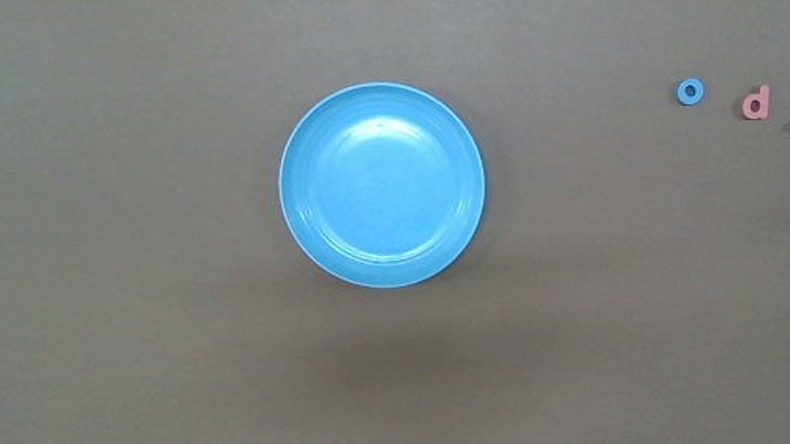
Am I right that the blue plate is wider than 30 cm?
[A] Yes [B] No
[B] No
What's the z-distance of the blue plate from the camera?
[A] 60.1 cm [B] 424.3 cm [C] 115.3 cm [D] 221.2 cm
[A] 60.1 cm
